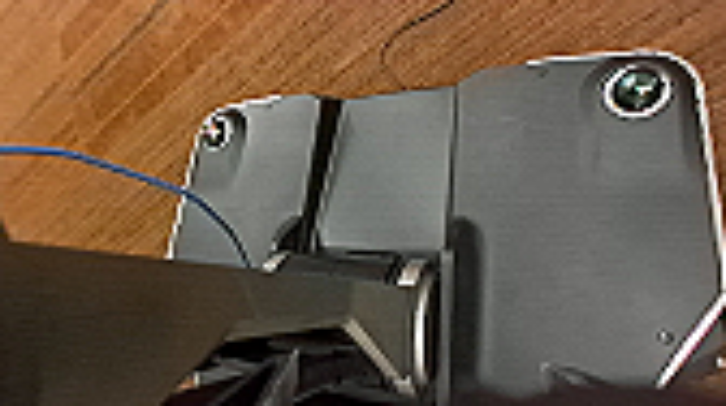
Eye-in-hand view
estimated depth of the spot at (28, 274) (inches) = 4.7
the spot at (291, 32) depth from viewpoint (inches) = 35.9
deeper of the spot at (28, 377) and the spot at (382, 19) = spot at (382, 19)
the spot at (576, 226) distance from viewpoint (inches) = 15.2
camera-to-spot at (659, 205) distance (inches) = 14.3
